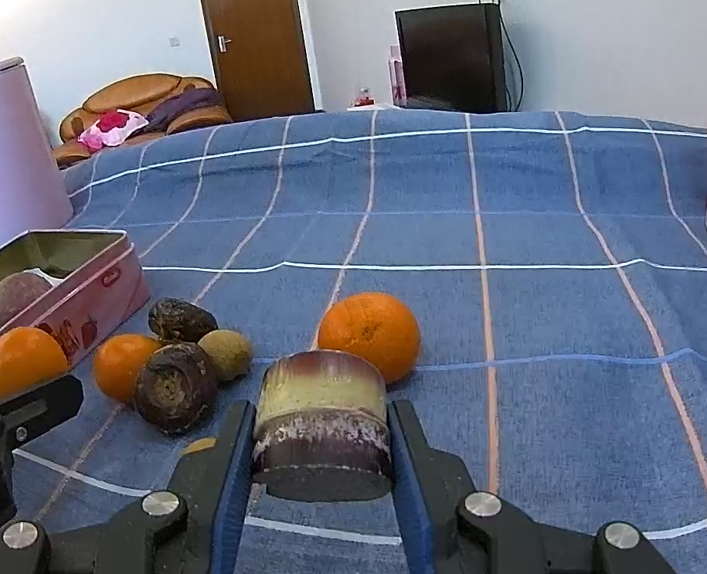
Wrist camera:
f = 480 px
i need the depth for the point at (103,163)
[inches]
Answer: 20.5 inches
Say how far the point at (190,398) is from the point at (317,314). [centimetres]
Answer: 9.5 centimetres
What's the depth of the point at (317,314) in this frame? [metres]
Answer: 0.268 metres
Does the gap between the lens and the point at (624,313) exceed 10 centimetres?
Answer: yes
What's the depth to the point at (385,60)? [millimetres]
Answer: 2638 millimetres
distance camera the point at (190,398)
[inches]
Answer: 7.6 inches
